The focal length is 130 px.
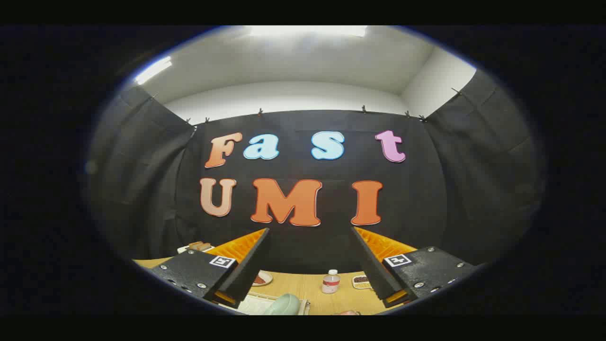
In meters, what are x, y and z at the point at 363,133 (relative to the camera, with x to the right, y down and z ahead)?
(0.392, -0.346, 0.679)

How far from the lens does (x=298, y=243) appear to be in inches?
25.10

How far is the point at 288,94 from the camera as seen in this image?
82.9 centimetres

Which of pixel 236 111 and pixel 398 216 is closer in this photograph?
pixel 398 216

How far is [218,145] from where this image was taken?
77.2 cm

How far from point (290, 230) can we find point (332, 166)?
390 mm

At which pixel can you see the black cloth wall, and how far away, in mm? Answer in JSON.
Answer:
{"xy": [303, 199], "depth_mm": 658}

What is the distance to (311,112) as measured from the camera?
28.92 inches

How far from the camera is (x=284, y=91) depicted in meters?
0.84

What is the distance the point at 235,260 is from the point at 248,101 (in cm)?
115.1

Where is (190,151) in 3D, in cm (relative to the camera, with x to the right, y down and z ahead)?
(-81.2, -30.1, 72.8)

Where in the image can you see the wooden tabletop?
[308, 289]

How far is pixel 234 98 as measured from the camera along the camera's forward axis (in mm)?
864

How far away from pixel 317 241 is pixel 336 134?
0.59 meters

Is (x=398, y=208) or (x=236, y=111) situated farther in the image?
(x=236, y=111)

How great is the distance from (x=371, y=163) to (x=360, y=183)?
0.456 ft

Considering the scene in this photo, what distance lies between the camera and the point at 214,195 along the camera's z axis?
2.379 ft

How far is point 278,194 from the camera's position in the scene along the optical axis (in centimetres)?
67.4
